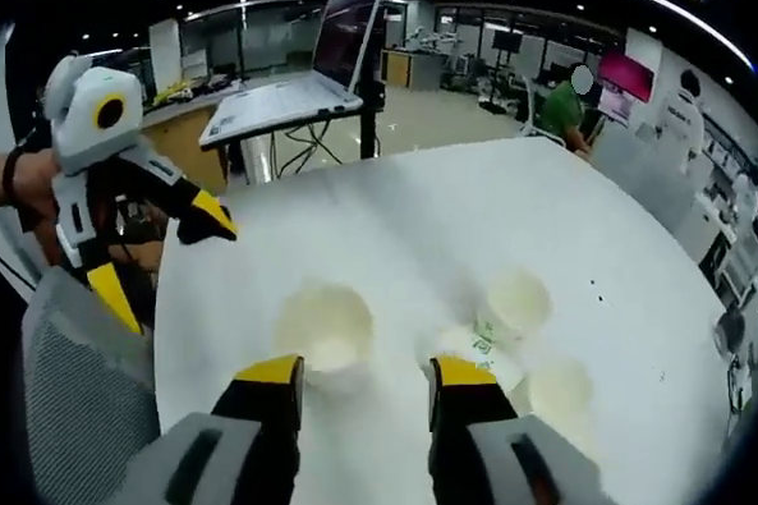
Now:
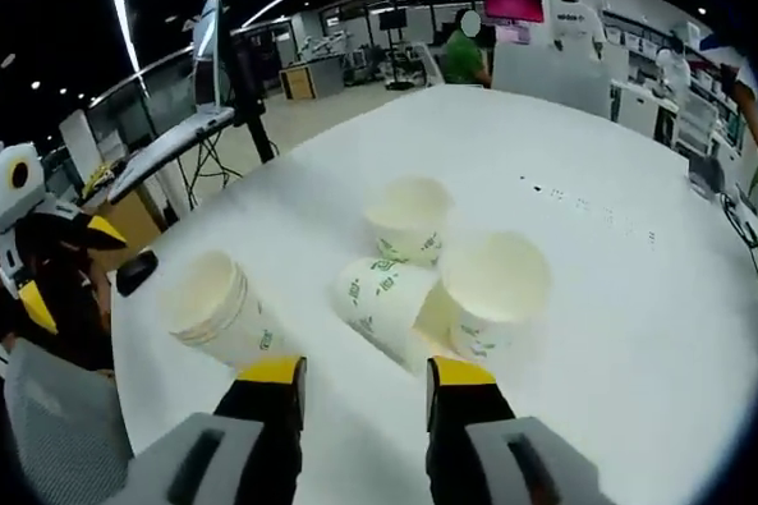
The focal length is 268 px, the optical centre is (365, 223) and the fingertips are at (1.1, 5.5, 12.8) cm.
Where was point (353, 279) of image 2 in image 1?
[455, 349]
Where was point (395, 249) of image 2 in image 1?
[492, 333]
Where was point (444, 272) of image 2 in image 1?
[526, 373]
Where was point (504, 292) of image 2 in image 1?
[560, 404]
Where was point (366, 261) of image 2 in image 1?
[467, 334]
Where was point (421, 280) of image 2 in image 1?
[509, 374]
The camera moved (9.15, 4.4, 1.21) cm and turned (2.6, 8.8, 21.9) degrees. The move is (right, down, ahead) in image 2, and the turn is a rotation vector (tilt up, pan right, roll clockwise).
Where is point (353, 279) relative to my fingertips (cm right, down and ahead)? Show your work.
Match in image 1: (455, 349)
Lens distortion: too large to triangulate
Estimated depth ≈ 20.1 cm
Right of the camera = (x − centre x) × depth ÷ focal length = (353 − 365) × 20.1 ÷ 268 = -0.9 cm
Down from the camera = (y − centre y) × depth ÷ focal length = (279 − 223) × 20.1 ÷ 268 = 4.2 cm
Offset = (right, down, depth) − fingertips = (-0.9, 4.2, 20.1) − (1.1, 5.5, 12.8) = (-2.0, -1.3, 7.3) cm
Between the fingers? no
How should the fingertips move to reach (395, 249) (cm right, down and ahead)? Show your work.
Match in image 1: (492, 333)
Lens distortion: too large to triangulate
Estimated depth ≈ 21.7 cm
Right of the camera = (x − centre x) × depth ÷ focal length = (395 − 365) × 21.7 ÷ 268 = 2.4 cm
Down from the camera = (y − centre y) × depth ÷ focal length = (249 − 223) × 21.7 ÷ 268 = 2.1 cm
Offset = (right, down, depth) − fingertips = (2.4, 2.1, 21.7) − (1.1, 5.5, 12.8) = (1.3, -3.4, 8.9) cm
Between the fingers? no
